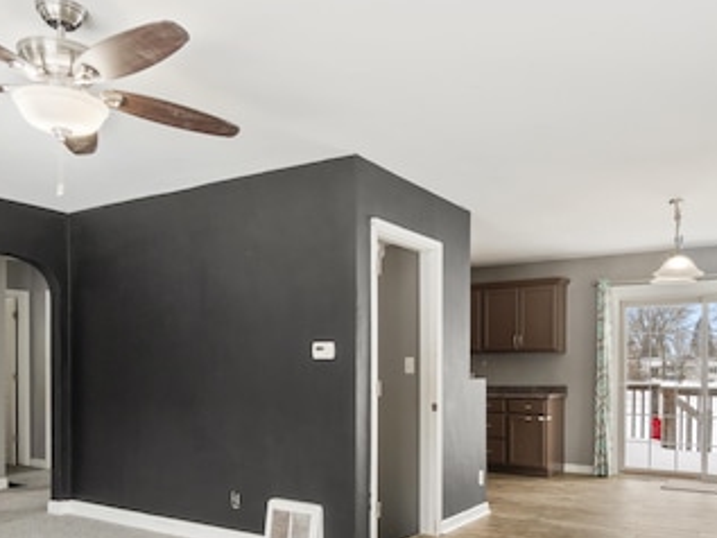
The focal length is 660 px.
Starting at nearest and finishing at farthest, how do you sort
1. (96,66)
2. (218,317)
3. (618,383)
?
(96,66), (218,317), (618,383)

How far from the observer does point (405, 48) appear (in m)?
2.78

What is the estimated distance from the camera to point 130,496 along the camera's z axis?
499 centimetres

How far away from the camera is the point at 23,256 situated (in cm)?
543

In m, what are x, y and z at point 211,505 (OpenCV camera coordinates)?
(-1.00, 1.64, 4.48)

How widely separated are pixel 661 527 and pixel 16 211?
18.0ft

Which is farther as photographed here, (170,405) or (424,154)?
(170,405)

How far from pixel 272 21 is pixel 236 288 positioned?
2312mm

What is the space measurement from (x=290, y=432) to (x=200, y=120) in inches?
82.4

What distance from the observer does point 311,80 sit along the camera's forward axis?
310 centimetres

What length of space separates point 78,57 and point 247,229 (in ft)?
7.00

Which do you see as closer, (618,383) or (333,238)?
(333,238)

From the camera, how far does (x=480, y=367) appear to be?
8.21m

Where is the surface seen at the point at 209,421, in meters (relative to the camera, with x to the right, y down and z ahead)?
(-1.03, 1.07, 4.60)

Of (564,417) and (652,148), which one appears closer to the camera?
(652,148)

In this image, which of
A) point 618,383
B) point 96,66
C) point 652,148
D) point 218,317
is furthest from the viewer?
point 618,383

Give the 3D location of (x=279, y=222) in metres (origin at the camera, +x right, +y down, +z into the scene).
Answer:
(-0.50, -0.28, 4.43)

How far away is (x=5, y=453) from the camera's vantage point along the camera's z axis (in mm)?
7268

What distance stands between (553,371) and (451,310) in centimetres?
317

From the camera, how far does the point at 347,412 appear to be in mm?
3931

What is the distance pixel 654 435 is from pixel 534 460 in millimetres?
1401

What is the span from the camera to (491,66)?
2912 millimetres

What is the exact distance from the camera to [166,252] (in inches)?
199
